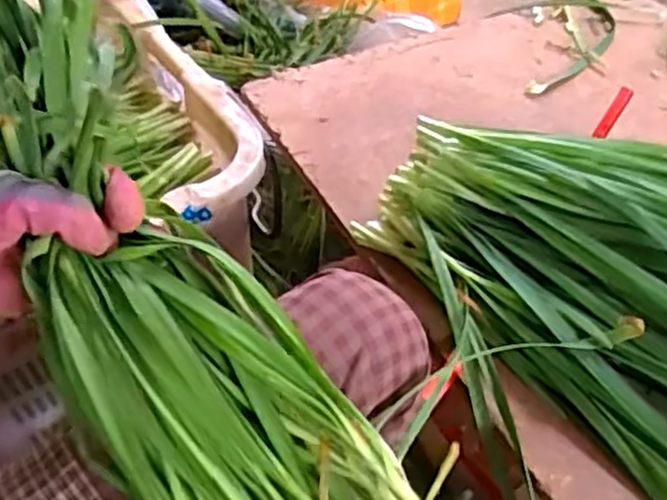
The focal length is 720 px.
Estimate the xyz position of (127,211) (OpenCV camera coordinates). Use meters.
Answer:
(-0.112, -0.020, 0.404)

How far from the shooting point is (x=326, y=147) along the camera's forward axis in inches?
26.39

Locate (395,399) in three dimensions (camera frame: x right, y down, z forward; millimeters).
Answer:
(38, 92, 433)

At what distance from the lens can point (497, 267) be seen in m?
0.499

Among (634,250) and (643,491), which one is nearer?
(643,491)

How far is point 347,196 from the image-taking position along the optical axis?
2.046 ft

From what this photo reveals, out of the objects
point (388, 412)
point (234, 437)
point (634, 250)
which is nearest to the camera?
point (234, 437)

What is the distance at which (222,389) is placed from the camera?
0.373 meters

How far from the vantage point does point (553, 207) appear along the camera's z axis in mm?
507

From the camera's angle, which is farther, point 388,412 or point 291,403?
point 388,412

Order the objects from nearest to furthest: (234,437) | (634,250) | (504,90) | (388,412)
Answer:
(234,437)
(388,412)
(634,250)
(504,90)

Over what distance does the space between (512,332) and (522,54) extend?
39.9 cm

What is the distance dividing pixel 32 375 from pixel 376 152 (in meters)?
0.377

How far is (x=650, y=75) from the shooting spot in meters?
0.758

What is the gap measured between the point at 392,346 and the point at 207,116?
0.412m

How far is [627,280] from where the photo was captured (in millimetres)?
476

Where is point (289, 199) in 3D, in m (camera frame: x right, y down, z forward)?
(-0.059, -0.067, 1.005)

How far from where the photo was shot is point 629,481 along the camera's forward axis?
0.435m

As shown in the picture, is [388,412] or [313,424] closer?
[313,424]

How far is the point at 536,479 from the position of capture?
17.18 inches

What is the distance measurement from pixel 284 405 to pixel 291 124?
385 millimetres

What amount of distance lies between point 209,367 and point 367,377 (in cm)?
9.7

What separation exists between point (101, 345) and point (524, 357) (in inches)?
10.63
